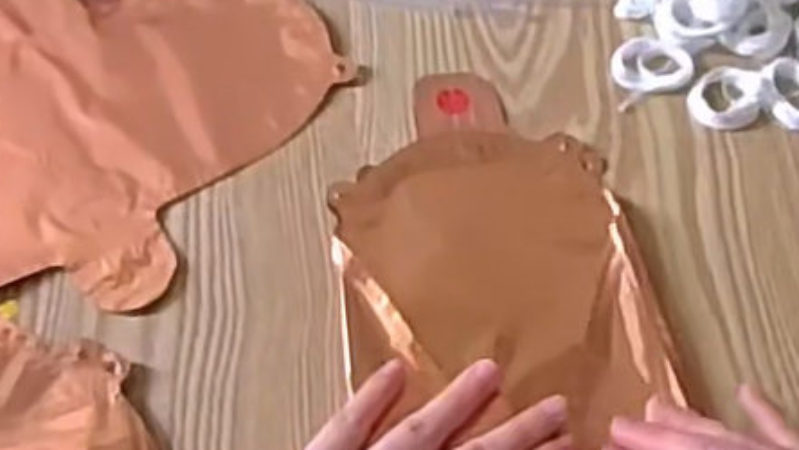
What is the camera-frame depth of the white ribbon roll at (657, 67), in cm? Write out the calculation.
Opposite edges: (609, 68), (695, 68)
Actual span across the line of sight ~ 4.1 cm
Span in pixels = 695 - 609 = 86 px
Focal length ~ 1140 px
Depth = focal length * actual span / span in pixels = 1140 * 4.1 / 86 = 54.3 cm
